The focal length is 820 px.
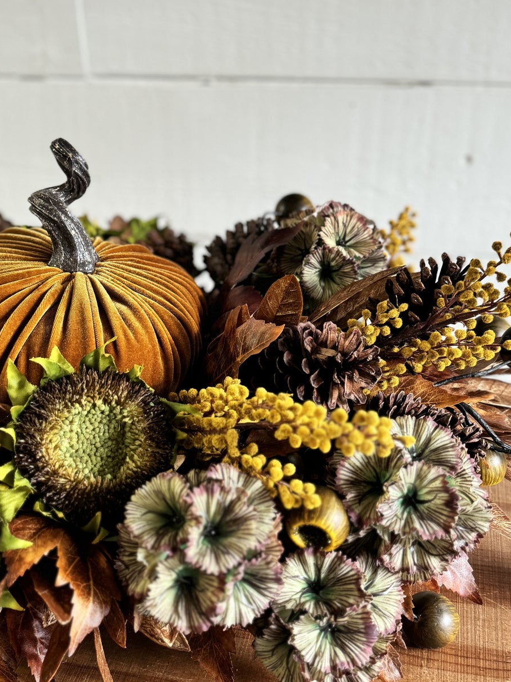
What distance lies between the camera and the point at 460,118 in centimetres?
103

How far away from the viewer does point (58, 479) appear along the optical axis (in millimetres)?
390

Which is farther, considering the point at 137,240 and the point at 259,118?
the point at 259,118

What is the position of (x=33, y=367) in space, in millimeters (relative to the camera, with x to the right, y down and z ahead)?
(-120, 14, 435)

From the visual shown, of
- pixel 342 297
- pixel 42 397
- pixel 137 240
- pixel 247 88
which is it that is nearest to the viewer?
pixel 42 397

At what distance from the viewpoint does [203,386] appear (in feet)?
1.62

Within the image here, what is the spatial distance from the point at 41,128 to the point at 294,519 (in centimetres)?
88

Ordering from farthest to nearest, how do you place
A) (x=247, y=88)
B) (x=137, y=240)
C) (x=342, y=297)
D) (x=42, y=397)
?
(x=247, y=88)
(x=137, y=240)
(x=342, y=297)
(x=42, y=397)

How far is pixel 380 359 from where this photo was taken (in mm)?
454

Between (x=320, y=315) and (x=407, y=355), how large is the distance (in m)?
0.06

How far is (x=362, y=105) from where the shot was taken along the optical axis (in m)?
1.03

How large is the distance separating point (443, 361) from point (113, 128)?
2.55 ft

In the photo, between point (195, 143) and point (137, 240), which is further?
point (195, 143)

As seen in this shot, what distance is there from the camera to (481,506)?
1.33 feet

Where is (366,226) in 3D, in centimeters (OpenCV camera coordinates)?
(7, -7, 53)

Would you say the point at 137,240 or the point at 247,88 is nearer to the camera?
the point at 137,240

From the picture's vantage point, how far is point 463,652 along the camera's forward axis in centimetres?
47

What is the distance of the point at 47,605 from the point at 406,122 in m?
0.81

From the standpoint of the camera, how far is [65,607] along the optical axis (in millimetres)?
386

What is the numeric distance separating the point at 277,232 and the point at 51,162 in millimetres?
688

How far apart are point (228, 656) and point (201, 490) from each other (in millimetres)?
122

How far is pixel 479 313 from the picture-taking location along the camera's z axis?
0.47 metres

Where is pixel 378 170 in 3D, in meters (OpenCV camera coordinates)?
(0.16, -0.22, 1.08)
